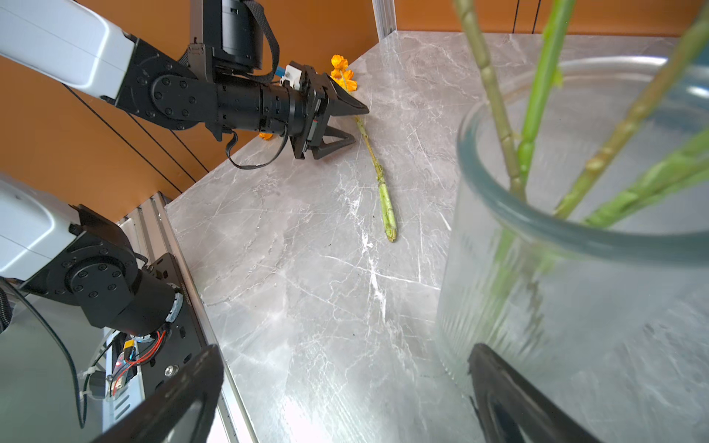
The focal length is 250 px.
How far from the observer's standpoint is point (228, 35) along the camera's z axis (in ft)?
0.827

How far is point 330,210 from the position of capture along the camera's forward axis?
1.167ft

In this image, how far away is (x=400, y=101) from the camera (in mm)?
467

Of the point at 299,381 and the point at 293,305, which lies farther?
the point at 293,305

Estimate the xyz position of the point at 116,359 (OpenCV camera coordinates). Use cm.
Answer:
(-29.0, 17.4, 31.5)

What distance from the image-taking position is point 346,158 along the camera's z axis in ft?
1.361

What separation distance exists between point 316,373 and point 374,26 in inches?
31.71

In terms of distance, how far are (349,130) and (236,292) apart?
1.032 feet

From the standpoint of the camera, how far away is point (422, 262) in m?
0.269

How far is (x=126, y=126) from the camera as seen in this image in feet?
1.535

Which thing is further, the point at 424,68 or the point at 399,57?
the point at 399,57

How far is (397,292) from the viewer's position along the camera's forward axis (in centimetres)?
25.9

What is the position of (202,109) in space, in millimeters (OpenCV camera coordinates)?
(-142, -96, 246)

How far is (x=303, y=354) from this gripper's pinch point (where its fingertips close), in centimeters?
18.2

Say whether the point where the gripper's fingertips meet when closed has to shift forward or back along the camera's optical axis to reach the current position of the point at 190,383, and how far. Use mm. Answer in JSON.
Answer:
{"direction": "back", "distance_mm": 18}

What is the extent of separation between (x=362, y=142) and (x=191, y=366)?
391 mm

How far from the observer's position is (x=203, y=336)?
298 mm

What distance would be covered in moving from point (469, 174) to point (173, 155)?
2.060 feet

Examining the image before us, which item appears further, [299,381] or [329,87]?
[329,87]

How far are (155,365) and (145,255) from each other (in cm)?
21.0

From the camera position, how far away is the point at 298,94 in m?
0.317

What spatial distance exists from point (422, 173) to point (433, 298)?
166mm

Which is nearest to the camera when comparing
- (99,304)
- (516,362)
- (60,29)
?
(516,362)

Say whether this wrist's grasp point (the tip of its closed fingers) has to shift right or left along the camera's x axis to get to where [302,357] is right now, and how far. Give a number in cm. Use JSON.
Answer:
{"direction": "left", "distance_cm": 4.2}

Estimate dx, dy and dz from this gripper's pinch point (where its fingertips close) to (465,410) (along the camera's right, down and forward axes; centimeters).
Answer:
(9.2, 9.1, 9.6)

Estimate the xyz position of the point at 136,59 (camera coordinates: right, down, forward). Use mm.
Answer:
(-172, -118, 204)

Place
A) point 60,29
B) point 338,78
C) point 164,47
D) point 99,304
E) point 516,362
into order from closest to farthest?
point 516,362
point 60,29
point 99,304
point 164,47
point 338,78
